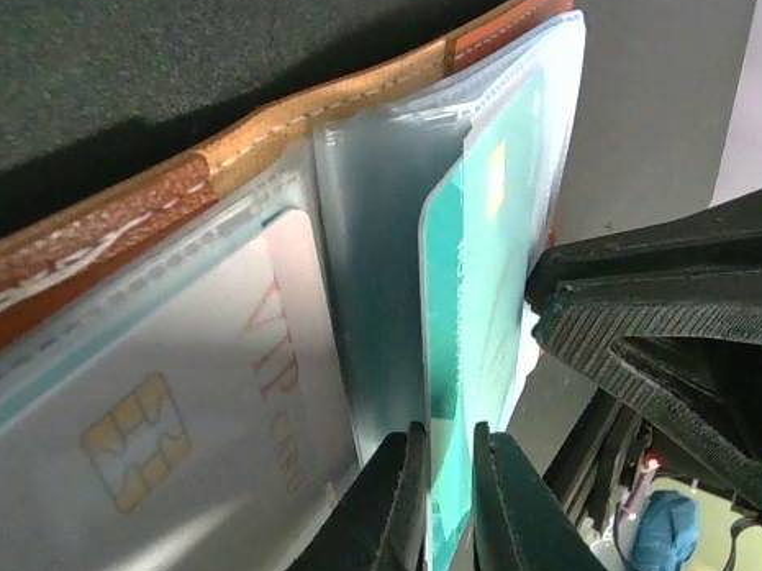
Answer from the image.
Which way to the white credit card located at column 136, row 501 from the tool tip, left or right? left
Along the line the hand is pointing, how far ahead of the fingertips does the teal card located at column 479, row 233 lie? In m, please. 0.016 metres
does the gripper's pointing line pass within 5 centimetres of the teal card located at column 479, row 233 yes
